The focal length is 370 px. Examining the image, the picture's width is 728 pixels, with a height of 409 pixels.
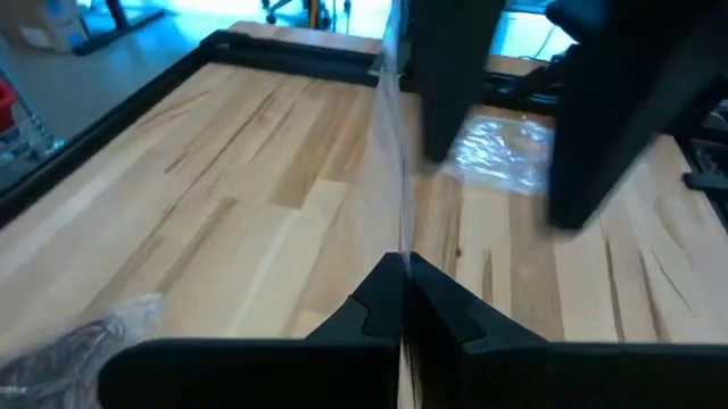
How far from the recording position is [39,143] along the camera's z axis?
1.41 metres

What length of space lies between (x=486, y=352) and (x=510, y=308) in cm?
30.0

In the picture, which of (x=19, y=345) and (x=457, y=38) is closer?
(x=457, y=38)

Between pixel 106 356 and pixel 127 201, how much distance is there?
0.590 ft

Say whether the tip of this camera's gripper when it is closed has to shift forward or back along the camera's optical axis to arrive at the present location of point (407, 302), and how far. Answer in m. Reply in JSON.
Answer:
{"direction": "back", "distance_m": 0.024}

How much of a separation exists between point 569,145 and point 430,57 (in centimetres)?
5.3

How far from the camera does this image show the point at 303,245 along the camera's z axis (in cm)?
36.2

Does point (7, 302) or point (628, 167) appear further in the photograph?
point (7, 302)

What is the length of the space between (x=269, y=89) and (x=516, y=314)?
467mm

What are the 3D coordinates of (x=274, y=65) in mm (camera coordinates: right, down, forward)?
(-152, -235, 604)

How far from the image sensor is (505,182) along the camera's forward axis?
1.429 ft

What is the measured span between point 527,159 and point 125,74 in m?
2.53

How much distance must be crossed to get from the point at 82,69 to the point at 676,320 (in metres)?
2.92

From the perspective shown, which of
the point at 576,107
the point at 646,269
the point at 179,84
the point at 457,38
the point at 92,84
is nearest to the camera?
the point at 457,38

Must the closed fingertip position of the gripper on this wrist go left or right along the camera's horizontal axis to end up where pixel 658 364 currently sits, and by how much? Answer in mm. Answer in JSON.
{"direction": "right", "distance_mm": 17}

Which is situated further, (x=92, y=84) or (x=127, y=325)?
(x=92, y=84)

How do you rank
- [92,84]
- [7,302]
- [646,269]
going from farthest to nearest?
[92,84], [646,269], [7,302]

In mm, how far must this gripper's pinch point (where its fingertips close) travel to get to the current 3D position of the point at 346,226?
272

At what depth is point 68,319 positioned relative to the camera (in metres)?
0.30

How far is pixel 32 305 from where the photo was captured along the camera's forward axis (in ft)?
1.01

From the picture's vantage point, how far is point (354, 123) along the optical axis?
0.51 metres

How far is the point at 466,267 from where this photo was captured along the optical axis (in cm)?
35.0

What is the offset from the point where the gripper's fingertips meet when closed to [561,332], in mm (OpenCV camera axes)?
(153, 86, 197)

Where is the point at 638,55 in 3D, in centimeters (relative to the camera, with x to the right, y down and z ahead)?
(7.4, -4.2, 9.9)

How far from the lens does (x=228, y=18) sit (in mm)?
2868

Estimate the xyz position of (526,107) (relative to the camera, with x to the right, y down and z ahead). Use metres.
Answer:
(0.235, -0.149, 0.542)

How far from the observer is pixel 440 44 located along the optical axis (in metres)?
0.08
